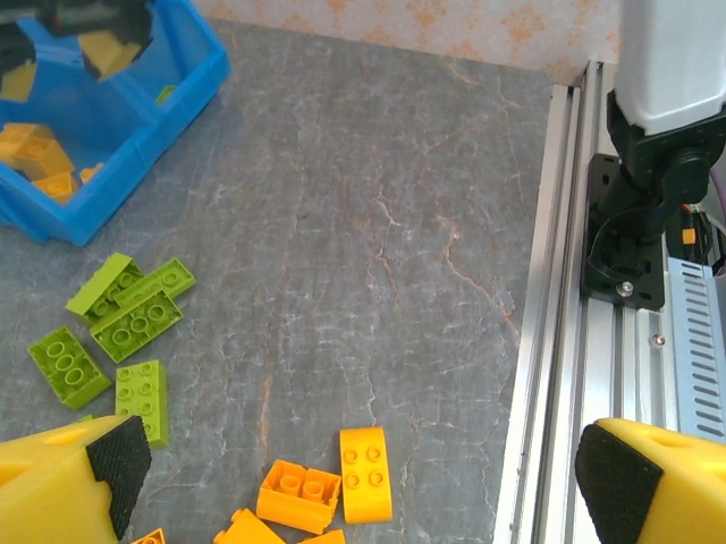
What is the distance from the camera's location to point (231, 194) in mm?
483

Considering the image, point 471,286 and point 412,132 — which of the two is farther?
point 412,132

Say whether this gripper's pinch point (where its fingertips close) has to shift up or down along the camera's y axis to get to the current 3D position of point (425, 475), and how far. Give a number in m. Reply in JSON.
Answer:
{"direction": "down", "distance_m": 0.111}

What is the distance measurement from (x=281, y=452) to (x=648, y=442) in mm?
293

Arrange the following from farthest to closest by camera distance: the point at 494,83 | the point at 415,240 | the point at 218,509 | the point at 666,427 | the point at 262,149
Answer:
the point at 494,83
the point at 262,149
the point at 415,240
the point at 666,427
the point at 218,509

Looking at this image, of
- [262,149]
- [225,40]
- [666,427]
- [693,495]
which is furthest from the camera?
[225,40]

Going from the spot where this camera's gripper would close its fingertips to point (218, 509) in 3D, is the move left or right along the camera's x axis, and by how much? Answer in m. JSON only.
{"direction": "left", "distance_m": 0.098}

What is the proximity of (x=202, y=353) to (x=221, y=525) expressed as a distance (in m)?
0.133

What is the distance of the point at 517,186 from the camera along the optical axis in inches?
19.28

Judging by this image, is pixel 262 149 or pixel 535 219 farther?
pixel 262 149

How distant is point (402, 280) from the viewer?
0.418 m

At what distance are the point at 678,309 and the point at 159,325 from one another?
18.07 inches

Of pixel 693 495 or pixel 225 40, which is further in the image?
pixel 225 40

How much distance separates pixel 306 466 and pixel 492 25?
2.085 ft

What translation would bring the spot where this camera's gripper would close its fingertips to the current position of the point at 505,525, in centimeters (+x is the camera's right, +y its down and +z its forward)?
(10.0, 13.8, 21.0)

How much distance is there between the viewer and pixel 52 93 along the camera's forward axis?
470 mm

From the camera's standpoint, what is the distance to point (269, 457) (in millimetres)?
327

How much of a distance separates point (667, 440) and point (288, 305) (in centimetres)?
34.5

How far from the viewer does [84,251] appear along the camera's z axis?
43.8 centimetres

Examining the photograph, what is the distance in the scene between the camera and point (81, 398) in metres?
0.338

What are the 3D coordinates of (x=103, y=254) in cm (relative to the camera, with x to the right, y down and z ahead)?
(-25.0, -1.8, 43.6)

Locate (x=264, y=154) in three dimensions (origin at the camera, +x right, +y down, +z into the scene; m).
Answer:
(-0.108, -0.138, 0.520)

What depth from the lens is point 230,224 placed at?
18.02 inches

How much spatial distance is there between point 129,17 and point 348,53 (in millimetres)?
408

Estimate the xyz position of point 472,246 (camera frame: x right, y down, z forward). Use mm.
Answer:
(114, -26, 442)

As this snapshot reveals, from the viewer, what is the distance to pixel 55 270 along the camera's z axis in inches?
16.73

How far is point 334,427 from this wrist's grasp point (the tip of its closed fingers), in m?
0.261
